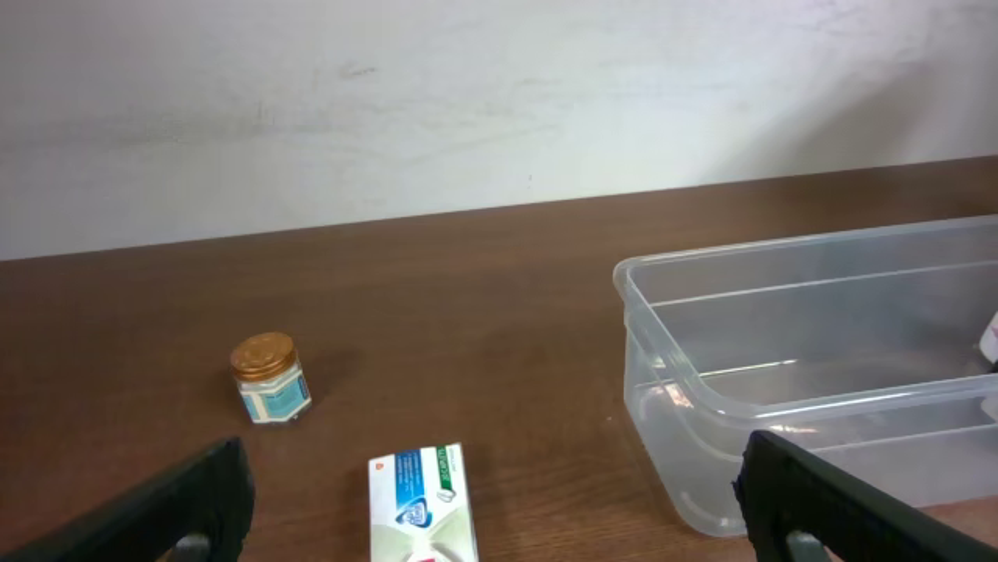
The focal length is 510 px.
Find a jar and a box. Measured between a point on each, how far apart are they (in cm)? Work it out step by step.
Jar: pixel (268, 373), depth ~ 31.7 cm
Box: pixel (421, 508), depth ~ 24.8 cm
Gap across the image ~ 12.0 cm
Depth gap = 31.7 - 24.8 = 6.9 cm
Distance = sqrt(gap across the image**2 + depth gap**2) = sqrt(12.0**2 + 6.9**2) = 13.8 cm
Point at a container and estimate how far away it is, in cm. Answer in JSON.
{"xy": [805, 336], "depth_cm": 34.7}
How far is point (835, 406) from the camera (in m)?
0.209
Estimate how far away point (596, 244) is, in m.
0.534
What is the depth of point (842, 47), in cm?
61.3
